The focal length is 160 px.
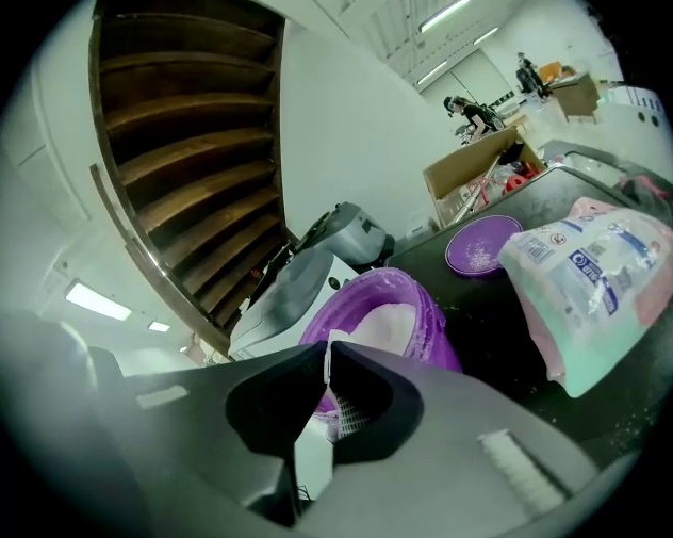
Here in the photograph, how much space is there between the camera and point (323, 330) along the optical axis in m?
0.226

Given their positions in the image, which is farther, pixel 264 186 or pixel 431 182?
pixel 264 186

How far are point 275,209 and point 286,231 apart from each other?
1.043 feet

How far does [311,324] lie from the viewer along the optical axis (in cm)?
22.5

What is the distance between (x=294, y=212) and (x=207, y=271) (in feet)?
3.352

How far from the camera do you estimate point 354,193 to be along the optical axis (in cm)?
129.1

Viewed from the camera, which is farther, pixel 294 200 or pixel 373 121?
pixel 294 200

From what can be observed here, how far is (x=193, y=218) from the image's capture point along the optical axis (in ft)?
2.715

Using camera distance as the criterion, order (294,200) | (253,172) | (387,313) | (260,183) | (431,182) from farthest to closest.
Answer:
(294,200), (260,183), (253,172), (431,182), (387,313)

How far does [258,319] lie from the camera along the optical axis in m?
0.448

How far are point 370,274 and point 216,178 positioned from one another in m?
1.266

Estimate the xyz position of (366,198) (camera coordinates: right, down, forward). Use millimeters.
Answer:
(260, -599, 1290)

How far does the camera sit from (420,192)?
3.726ft

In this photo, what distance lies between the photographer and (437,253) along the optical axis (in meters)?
0.369

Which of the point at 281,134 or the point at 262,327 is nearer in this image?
the point at 262,327

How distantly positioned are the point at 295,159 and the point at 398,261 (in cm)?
132.7

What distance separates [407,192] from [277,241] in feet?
4.776

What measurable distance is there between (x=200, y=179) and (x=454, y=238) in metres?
1.367

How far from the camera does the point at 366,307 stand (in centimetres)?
23.3

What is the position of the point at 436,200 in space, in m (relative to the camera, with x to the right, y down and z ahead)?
(0.441, -0.299, 0.614)

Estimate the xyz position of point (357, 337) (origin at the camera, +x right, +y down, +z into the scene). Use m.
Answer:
(0.031, 0.103, 0.232)

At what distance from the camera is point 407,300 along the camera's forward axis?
188 millimetres

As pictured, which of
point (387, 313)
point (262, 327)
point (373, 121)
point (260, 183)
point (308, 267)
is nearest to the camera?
point (387, 313)
